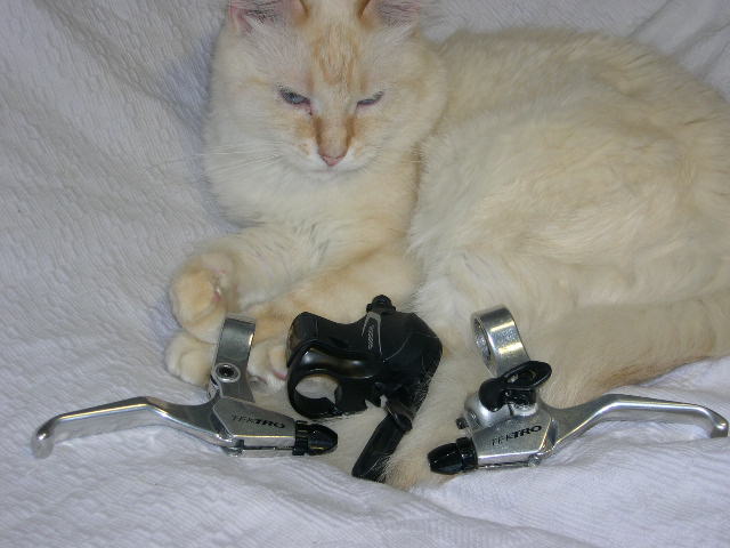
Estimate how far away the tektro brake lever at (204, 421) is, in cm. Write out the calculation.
Endpoints: (31, 438), (338, 438)
True size ~ 15.8 cm
Apparent size = 338 - 31 = 307 px
Focal length ~ 1410 px
Depth = focal length * true size / apparent size = 1410 * 15.8 / 307 = 72.6 cm
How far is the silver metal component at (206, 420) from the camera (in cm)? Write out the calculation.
Endpoints: (32, 436), (335, 434)
True size ~ 15.6 cm
Apparent size = sqrt((335 - 32)**2 + (436 - 434)**2) = 303 px
Depth = focal length * true size / apparent size = 1410 * 15.6 / 303 = 72.6 cm
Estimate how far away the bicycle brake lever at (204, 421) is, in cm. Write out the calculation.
Endpoints: (32, 438), (338, 438)
True size ~ 15.7 cm
Apparent size = 338 - 32 = 306 px
Depth = focal length * true size / apparent size = 1410 * 15.7 / 306 = 72.3 cm
